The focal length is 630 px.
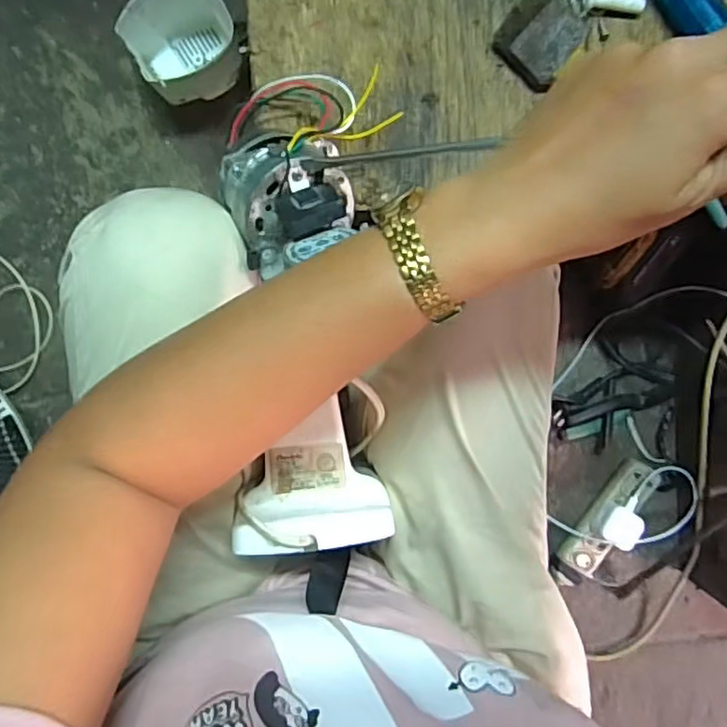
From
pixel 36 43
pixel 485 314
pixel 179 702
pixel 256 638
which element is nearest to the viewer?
pixel 179 702

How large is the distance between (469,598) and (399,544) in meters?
0.059

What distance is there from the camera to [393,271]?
0.264 metres

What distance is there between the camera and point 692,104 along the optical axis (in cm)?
23.1

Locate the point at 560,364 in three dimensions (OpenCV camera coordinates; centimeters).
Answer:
(24.5, 0.0, 81.9)

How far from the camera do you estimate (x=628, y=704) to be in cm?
86.0

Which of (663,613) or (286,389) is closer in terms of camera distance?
(286,389)

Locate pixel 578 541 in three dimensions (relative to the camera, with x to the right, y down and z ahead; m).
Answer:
(0.261, 0.218, 0.807)

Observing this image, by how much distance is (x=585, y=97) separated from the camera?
0.251 meters

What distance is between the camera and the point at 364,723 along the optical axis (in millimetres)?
263

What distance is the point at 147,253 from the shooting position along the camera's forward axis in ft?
1.150

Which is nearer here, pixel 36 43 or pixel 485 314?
pixel 485 314

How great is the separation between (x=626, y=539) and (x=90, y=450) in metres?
0.687

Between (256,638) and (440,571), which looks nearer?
(256,638)

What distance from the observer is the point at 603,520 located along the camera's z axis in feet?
2.586

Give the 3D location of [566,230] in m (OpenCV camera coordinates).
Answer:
(0.079, -0.053, 0.256)

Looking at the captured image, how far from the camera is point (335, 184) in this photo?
1.261ft

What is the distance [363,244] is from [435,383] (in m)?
0.156

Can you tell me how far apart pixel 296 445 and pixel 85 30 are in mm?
626

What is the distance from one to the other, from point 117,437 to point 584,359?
658mm

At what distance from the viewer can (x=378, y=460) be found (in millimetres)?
461

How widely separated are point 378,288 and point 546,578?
0.302m

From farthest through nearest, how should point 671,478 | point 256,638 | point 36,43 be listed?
point 671,478 > point 36,43 > point 256,638
